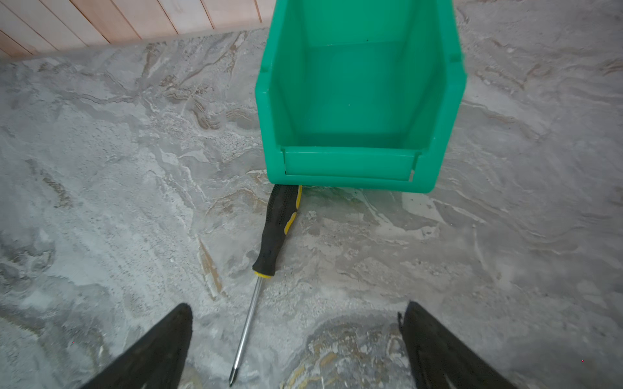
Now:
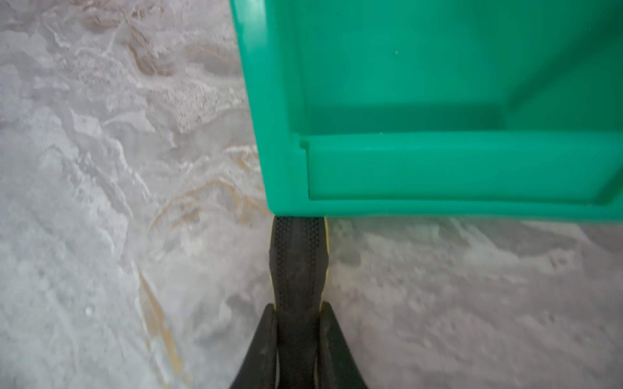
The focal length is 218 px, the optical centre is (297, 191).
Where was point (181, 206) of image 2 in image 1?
[223, 203]
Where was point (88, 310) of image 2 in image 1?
[171, 259]
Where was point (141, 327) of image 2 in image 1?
[200, 268]
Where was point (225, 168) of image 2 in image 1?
[247, 182]
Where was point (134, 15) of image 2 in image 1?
[197, 92]
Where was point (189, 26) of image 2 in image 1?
[229, 99]
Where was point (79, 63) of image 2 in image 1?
[164, 121]
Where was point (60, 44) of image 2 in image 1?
[153, 110]
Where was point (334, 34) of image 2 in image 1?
[312, 105]
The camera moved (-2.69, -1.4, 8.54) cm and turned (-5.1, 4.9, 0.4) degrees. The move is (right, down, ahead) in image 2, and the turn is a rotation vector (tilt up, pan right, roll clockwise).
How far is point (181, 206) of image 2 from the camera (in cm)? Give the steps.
Same point in image 1: (223, 203)
Lens distortion: small
Without the rotation = (223, 203) rotated by (5.1, -4.9, -0.4) degrees = (202, 184)
Shift in y = 184 - 206 = -22 px
Pixels from centre = 184 - 191 = -7 px
Depth = (focal length * move down - pixels from centre * move ahead) / shift = (218 * (-1.4) - (-7) * 8.54) / (-22) = (-305.2 - (-59.78)) / (-22) = -245.42 / (-22) = 11.2 cm
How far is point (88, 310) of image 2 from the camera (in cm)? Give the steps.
Same point in image 1: (171, 259)
Lens distortion: small
Without the rotation = (171, 259) rotated by (5.1, -4.9, -0.4) degrees = (149, 242)
Shift in y = 242 - 310 = -68 px
Pixels from centre = 242 - 191 = 51 px
Depth = (focal length * move down - pixels from centre * move ahead) / shift = (218 * (-1.4) - 51 * 8.54) / (-68) = (-305.2 - 435.54) / (-68) = -740.74 / (-68) = 10.9 cm
